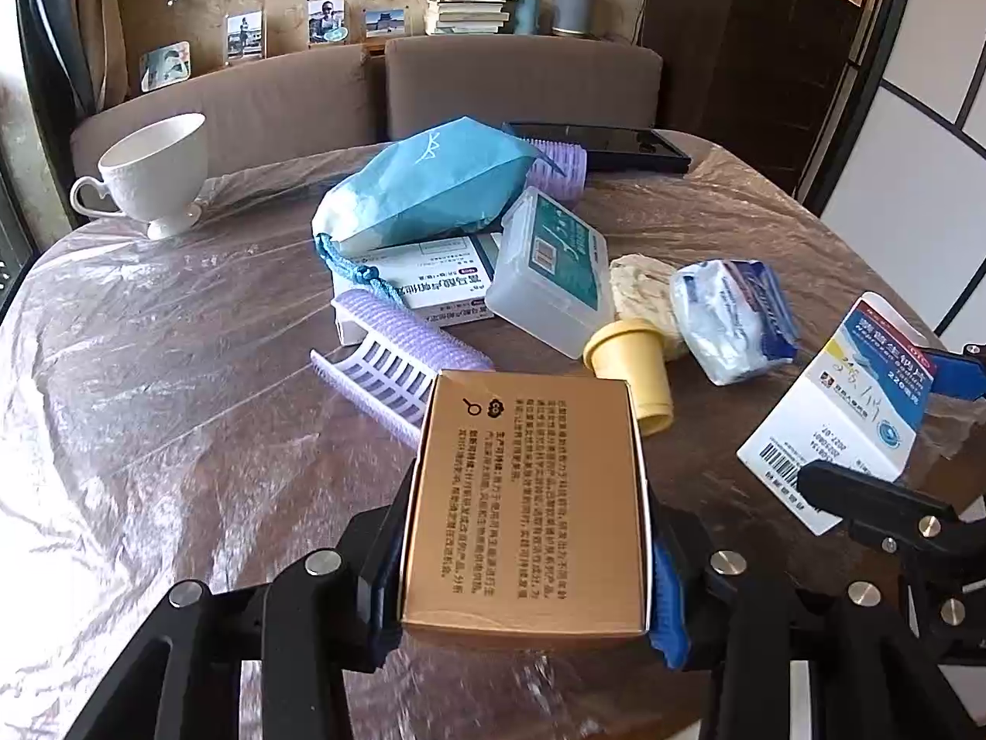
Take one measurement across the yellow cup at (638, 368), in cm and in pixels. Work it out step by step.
Real size ~ 4.3 cm
Edge pixels: (605, 325), (672, 411)
Size in pixels = sqrt((672 - 605)**2 + (411 - 325)**2) = 109 px
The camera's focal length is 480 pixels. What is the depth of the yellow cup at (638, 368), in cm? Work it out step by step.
Depth = focal length * real size / size in pixels = 480 * 4.3 / 109 = 18.9 cm
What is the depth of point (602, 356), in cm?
19.1
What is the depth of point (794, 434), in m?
0.134
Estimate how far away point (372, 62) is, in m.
1.084
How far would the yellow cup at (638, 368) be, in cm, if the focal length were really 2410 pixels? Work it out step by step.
Depth = focal length * real size / size in pixels = 2410 * 4.3 / 109 = 95.1 cm
